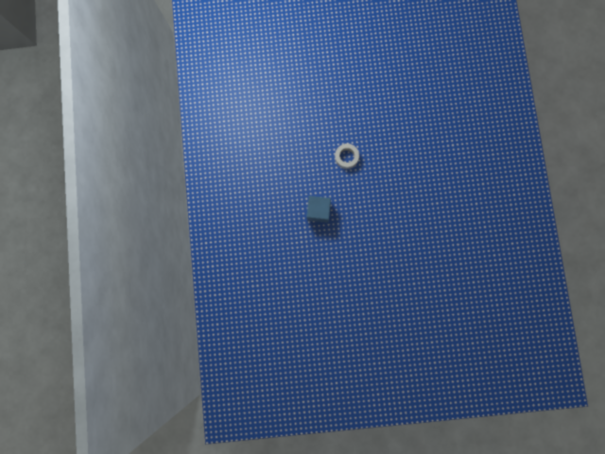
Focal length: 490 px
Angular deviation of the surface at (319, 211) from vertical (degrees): 90
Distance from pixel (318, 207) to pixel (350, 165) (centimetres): 11.7
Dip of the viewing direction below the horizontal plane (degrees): 82
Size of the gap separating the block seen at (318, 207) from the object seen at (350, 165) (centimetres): 7.6
